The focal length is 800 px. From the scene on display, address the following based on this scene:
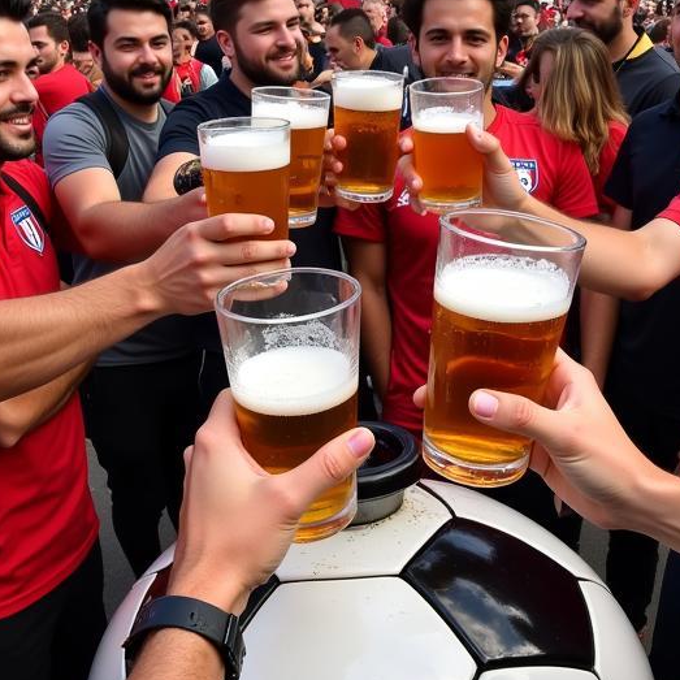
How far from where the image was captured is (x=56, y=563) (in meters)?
2.51

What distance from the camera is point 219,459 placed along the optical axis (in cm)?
131

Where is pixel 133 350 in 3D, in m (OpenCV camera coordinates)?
(-0.86, 0.03, 3.43)

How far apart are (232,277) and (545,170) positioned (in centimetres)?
174

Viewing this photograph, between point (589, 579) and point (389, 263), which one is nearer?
point (589, 579)

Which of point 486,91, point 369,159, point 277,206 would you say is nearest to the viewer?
point 277,206

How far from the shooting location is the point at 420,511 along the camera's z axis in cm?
214

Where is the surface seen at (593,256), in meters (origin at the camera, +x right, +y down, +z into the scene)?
(0.70, -0.23, 2.18)

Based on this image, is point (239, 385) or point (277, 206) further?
point (277, 206)

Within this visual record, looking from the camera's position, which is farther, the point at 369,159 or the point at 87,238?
the point at 87,238

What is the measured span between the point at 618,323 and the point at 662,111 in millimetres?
954

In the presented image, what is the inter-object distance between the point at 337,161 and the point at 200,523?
112cm

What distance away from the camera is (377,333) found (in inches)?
120

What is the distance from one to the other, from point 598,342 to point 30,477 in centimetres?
221

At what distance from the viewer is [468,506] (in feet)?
7.29

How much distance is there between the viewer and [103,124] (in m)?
3.43

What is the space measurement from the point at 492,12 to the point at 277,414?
6.88 ft

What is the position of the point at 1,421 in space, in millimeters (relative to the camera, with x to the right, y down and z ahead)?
(-868, 205, 2148)

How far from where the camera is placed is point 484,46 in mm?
2795

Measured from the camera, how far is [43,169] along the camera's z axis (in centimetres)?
323

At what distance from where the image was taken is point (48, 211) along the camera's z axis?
2923mm

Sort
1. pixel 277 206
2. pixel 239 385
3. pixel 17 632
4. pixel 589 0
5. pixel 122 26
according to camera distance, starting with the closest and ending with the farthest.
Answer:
pixel 239 385 → pixel 277 206 → pixel 17 632 → pixel 122 26 → pixel 589 0

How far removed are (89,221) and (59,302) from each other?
107 cm
